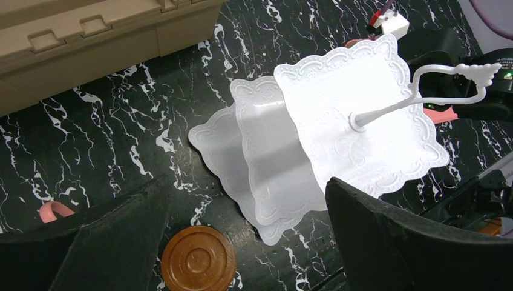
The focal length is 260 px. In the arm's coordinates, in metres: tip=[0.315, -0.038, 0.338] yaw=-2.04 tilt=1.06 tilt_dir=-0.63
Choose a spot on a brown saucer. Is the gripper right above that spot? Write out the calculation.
Brown saucer: pixel (198, 262)
Where the gripper would land: (198, 187)
Gap right in the image ≈ 0.002 m
Gap up in the image ≈ -0.117 m
Image right, in the arm's axes = (cos(yaw), sin(yaw)) = (cos(-2.04), sin(-2.04)) = (-0.452, -0.892)
Image up, in the arm's axes = (-sin(yaw), cos(yaw)) = (0.892, -0.452)
Move = gap right * image right + gap up * image up = 0.002 * (-0.452, -0.892) + (-0.117) * (0.892, -0.452) = (-0.105, 0.051) m
Goal = tip + move = (0.315, -0.038) + (-0.105, 0.051) = (0.210, 0.013) m
Length of the move = sqrt((-0.105)^2 + 0.051^2) = 0.117 m
Lined up (within 0.02 m)? 0.117 >= 0.02, so no
